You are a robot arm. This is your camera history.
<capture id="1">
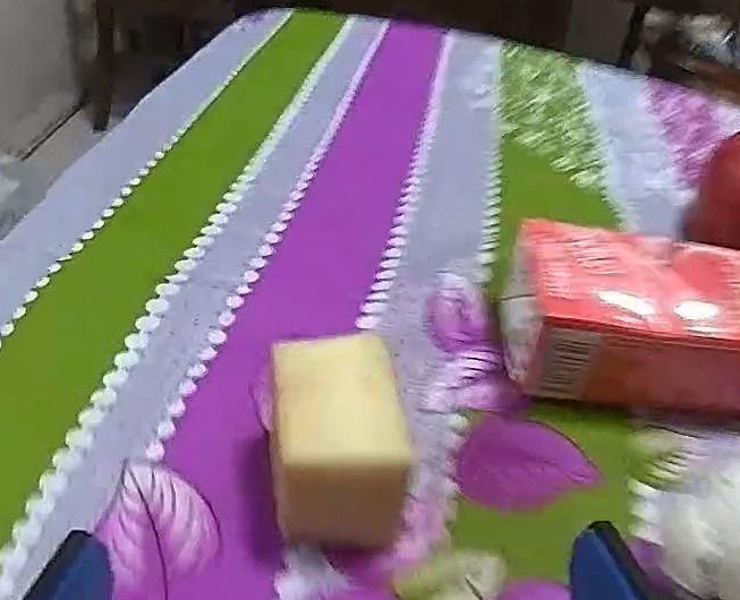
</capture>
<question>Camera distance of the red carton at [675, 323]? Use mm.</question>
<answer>225 millimetres</answer>
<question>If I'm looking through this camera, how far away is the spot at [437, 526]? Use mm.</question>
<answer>195 millimetres</answer>
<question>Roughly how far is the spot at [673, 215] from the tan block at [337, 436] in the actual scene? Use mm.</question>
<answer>265 millimetres</answer>
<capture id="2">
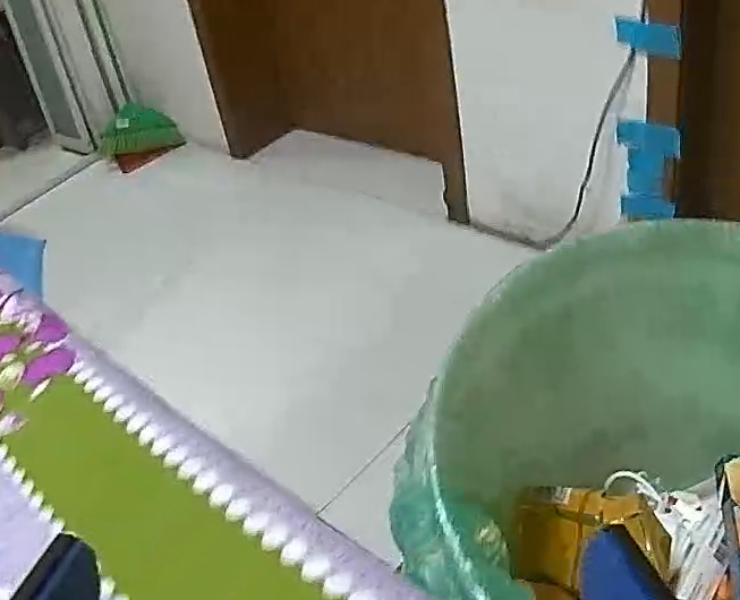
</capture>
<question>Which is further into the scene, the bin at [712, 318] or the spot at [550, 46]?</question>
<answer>the spot at [550, 46]</answer>
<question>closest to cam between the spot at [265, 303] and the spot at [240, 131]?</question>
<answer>the spot at [265, 303]</answer>
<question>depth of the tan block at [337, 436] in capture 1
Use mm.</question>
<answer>173 millimetres</answer>
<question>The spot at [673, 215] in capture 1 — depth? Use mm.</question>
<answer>355 millimetres</answer>
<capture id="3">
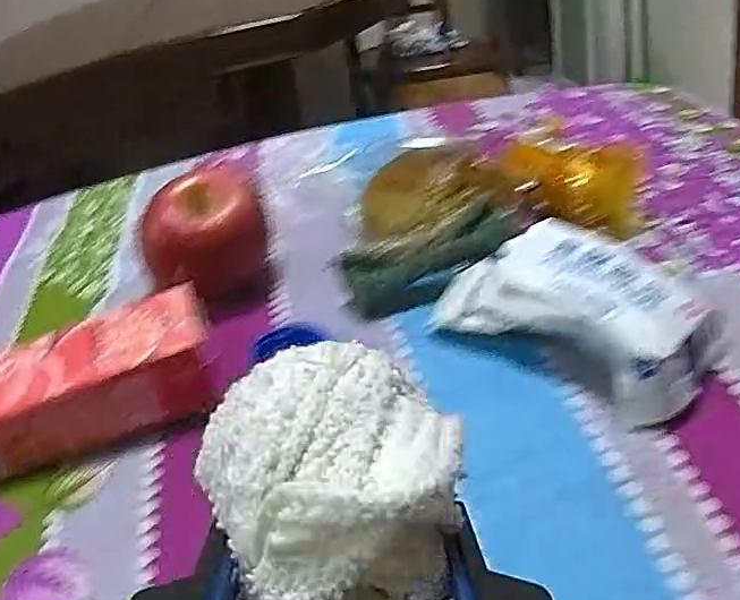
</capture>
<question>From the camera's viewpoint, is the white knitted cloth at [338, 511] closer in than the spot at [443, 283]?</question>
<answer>yes</answer>
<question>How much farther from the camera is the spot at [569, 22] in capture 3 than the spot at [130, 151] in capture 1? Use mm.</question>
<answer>2286 millimetres</answer>
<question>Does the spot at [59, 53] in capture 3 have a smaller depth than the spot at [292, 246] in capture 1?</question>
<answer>no</answer>
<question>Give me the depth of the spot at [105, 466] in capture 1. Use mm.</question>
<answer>197 millimetres</answer>
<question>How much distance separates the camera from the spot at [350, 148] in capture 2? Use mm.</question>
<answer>2121 millimetres</answer>
